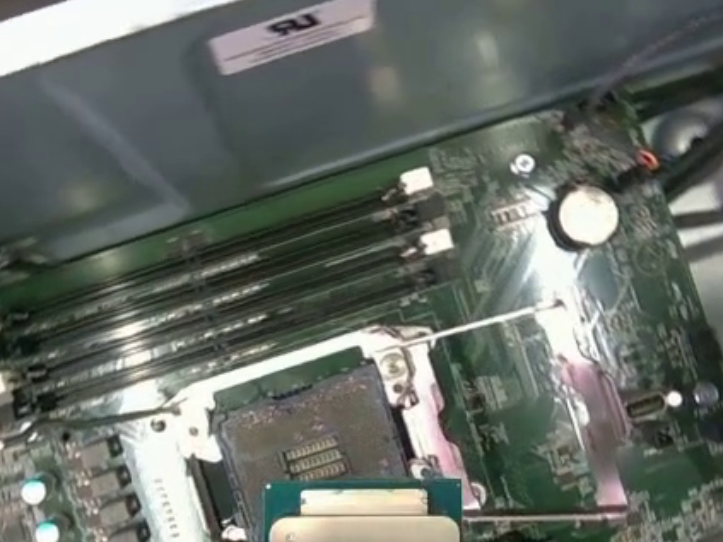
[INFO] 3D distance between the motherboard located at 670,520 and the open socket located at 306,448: 0.13 meters.
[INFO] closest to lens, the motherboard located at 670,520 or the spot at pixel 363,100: The spot at pixel 363,100.
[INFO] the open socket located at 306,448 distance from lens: 0.22 meters.
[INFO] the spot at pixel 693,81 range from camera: 0.26 meters.
